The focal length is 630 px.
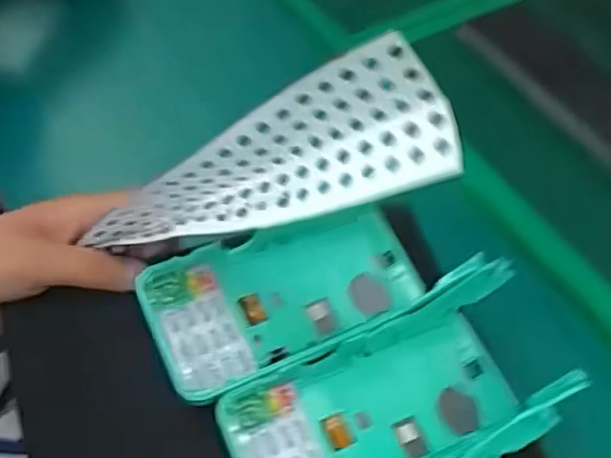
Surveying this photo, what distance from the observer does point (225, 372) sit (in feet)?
1.048

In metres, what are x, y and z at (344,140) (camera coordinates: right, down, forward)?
(0.017, -0.039, 0.279)

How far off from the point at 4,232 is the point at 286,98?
167mm

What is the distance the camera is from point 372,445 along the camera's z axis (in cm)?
31.9

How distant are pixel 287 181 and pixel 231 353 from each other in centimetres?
9.6

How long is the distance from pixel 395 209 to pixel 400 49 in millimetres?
191

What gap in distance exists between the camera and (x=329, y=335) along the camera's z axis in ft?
1.126

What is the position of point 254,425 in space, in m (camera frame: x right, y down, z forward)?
(-0.025, 0.096, 0.310)

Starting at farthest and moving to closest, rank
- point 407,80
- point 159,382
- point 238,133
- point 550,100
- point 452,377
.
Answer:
point 550,100 → point 452,377 → point 159,382 → point 238,133 → point 407,80

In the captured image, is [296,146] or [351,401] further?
[351,401]

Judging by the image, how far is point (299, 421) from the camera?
1.036 ft

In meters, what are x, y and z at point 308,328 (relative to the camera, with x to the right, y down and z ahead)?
(0.002, 0.054, 0.347)

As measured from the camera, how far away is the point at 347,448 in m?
0.313

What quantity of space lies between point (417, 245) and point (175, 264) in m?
0.177

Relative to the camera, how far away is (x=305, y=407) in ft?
1.051

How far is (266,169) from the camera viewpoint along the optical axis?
303mm

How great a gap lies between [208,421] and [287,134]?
139 millimetres

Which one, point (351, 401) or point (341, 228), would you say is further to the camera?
point (341, 228)

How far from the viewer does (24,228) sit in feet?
1.072

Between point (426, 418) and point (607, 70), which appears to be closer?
point (426, 418)

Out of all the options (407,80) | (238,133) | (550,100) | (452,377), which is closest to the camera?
(407,80)

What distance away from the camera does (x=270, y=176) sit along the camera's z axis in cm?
30.5

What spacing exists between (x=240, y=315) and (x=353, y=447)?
88 millimetres
